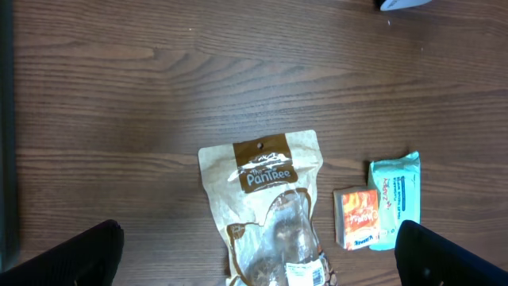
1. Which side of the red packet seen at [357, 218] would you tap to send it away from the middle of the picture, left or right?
left
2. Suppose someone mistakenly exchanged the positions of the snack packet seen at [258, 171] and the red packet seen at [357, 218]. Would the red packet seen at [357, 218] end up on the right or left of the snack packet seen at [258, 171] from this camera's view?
left
